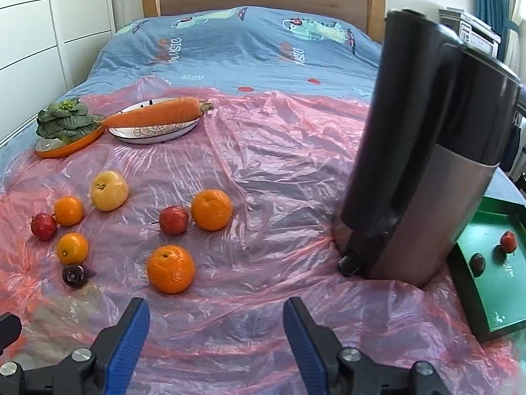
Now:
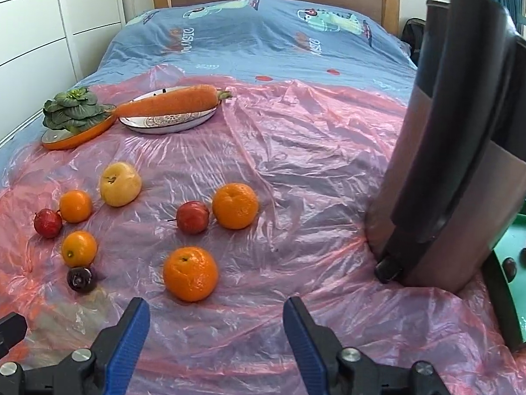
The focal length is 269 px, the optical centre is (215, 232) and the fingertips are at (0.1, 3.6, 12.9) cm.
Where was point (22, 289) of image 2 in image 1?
[20, 285]
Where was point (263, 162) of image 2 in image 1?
[239, 170]
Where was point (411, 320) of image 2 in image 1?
[371, 309]
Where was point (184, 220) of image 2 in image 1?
[165, 223]
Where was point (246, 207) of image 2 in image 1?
[220, 211]
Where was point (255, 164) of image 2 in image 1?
[231, 172]
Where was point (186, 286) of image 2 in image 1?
[166, 279]
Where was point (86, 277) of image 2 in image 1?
[79, 274]
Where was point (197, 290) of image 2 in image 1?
[176, 282]
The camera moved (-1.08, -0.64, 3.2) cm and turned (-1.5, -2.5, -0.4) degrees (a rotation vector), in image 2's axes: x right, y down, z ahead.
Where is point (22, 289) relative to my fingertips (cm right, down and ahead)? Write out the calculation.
In image 1: (20, 285)
Lens distortion: too large to triangulate
Depth by eye ≈ 22.4 cm
Right of the camera ≈ -20.2 cm
Down from the camera ≈ 6.0 cm
Offset = (right, down, depth) − fingertips = (-20.2, 6.0, 22.4) − (0.1, 3.6, 12.9) = (-20.3, 2.4, 9.5) cm
Would closing now pinch that exact spot? no
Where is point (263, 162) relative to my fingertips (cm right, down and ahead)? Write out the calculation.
In image 1: (239, 170)
Lens distortion: too large to triangulate
Depth by eye ≈ 30.6 cm
Right of the camera ≈ 5.7 cm
Down from the camera ≈ -8.3 cm
Offset = (right, down, depth) − fingertips = (5.7, -8.3, 30.6) − (0.1, 3.6, 12.9) = (5.6, -11.9, 17.7) cm
Would closing now pinch that exact spot? no
